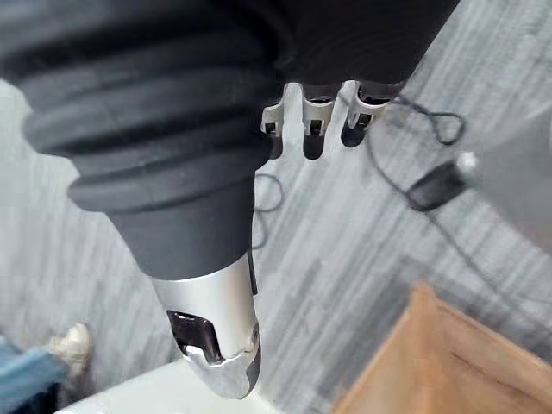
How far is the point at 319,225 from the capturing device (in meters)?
0.646

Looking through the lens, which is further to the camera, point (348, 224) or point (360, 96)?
point (348, 224)

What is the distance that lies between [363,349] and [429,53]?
2.148 ft

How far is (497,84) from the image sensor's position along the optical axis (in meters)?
0.473

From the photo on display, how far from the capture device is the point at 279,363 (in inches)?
28.71

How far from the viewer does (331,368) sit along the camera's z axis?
2.169 feet

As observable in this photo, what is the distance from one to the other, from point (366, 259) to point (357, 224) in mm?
82

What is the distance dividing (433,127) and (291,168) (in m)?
0.315

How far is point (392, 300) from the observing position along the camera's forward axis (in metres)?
0.582

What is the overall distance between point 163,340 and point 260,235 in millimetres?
568

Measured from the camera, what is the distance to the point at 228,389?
86 mm

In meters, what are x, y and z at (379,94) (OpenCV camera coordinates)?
(0.052, -0.058, 0.123)

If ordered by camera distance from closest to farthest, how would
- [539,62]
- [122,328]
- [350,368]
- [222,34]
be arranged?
1. [222,34]
2. [539,62]
3. [350,368]
4. [122,328]

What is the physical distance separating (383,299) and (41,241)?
5.130 feet

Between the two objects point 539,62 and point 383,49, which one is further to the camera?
point 539,62

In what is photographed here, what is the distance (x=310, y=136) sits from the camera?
172 millimetres

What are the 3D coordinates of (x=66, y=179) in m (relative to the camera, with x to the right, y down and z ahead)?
(-0.889, -0.165, 1.136)

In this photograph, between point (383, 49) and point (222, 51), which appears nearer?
point (222, 51)

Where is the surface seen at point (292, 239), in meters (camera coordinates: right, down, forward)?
(0.060, 0.057, 0.682)

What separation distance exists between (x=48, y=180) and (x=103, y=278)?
1.841 ft

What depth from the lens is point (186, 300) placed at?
2.80 inches

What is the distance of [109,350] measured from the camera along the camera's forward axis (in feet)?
3.608

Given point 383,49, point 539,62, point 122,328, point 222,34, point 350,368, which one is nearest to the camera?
point 222,34
